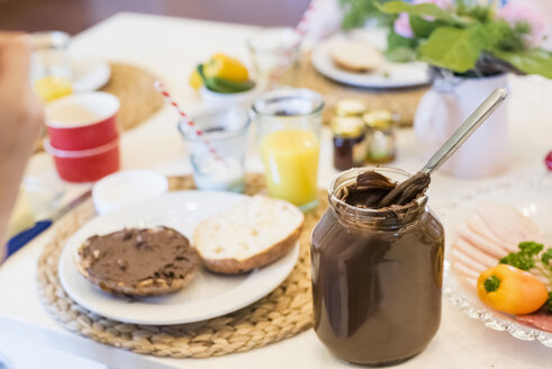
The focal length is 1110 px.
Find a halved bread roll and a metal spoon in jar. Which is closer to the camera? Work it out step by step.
Halved bread roll: at (249, 235), depth ≈ 116.3 cm
Metal spoon in jar: at (443, 152), depth ≈ 98.4 cm
Comparison: 98.4 < 116.3
Closer: metal spoon in jar
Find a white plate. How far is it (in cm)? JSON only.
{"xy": [192, 295], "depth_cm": 112.8}
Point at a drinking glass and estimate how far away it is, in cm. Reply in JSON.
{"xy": [290, 143], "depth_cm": 129.1}
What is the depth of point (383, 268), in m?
0.968
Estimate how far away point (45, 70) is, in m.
1.609
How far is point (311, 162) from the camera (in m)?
1.279
